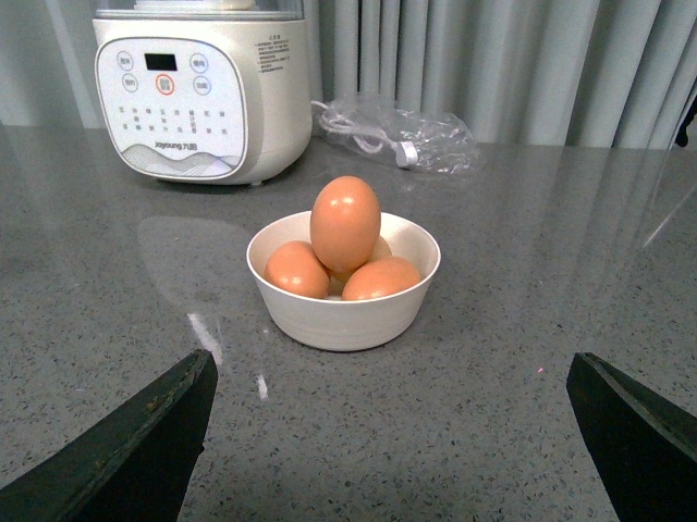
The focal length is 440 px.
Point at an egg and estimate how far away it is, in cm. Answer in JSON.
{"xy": [294, 269], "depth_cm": 26.8}
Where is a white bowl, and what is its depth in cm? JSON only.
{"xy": [322, 323], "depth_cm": 23.8}
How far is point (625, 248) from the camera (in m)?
0.379
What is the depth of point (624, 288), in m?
0.323
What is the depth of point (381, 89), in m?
0.651
